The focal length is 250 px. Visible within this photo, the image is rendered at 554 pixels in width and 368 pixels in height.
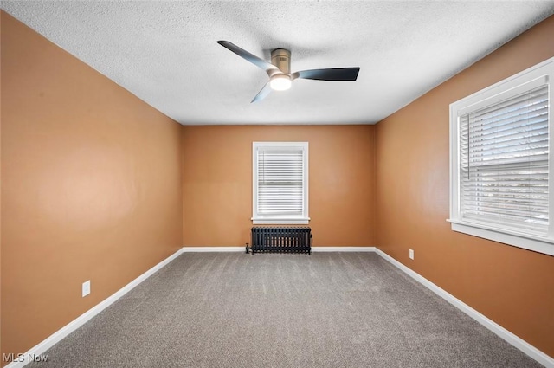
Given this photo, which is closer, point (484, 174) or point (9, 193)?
point (9, 193)

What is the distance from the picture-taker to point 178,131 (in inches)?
189

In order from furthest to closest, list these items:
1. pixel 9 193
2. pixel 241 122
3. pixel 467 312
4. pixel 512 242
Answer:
pixel 241 122, pixel 467 312, pixel 512 242, pixel 9 193

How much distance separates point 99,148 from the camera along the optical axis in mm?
2645

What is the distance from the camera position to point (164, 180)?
4188 millimetres

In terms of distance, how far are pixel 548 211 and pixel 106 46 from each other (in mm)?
3681

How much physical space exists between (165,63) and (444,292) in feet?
12.7

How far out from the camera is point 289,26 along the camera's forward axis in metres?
1.86

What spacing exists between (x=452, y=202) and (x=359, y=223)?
2305mm

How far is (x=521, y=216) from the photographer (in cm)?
204

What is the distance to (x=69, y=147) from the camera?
2258 mm

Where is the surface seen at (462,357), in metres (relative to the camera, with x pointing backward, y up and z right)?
(-1.94, -1.33, 1.42)

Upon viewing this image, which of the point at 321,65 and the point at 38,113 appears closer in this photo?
the point at 38,113

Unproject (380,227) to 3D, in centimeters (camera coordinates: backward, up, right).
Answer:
(-474, -81, 194)

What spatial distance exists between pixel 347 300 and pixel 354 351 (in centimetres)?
87

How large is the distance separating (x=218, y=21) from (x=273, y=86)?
2.15 ft

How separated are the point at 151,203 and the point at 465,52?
4120mm

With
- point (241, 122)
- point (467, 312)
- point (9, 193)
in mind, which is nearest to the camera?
point (9, 193)

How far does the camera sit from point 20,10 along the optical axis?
1.70 meters

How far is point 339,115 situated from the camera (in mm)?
4312

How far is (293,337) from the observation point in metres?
2.18

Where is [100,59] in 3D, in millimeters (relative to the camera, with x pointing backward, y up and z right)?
(-2371, 1169, -1652)

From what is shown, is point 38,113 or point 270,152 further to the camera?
point 270,152
